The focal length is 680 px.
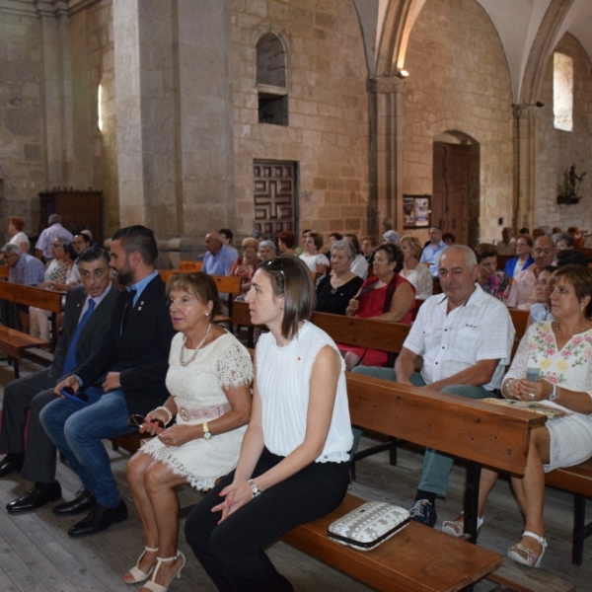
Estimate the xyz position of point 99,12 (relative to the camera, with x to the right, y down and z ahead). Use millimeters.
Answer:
(-3719, -5360, 12914)

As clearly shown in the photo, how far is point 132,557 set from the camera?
3.16m

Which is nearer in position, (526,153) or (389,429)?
(389,429)

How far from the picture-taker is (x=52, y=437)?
3598 mm

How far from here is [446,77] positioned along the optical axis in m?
15.0

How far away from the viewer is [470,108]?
15711 millimetres

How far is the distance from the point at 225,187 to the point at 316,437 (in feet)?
26.3

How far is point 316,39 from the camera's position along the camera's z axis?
1218 cm

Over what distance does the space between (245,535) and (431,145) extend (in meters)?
13.4

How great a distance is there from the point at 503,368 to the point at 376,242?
955cm

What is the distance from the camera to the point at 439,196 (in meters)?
15.5

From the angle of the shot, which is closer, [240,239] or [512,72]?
[240,239]

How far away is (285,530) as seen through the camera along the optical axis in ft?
7.75

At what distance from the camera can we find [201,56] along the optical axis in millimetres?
9547

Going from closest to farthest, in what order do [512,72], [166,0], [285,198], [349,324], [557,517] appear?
[557,517] → [349,324] → [166,0] → [285,198] → [512,72]

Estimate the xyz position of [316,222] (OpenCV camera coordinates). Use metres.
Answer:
(0.37, -1.36, 12.61)

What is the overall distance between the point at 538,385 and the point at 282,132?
9591 millimetres

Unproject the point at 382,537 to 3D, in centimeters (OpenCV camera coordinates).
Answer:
(29, 80, 228)

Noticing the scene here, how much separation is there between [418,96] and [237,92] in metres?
4.80

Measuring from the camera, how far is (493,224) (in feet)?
54.9

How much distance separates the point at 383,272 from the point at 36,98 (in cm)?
1100

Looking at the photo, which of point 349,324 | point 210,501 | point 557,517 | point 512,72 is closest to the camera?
point 210,501

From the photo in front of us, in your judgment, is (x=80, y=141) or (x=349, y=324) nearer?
(x=349, y=324)
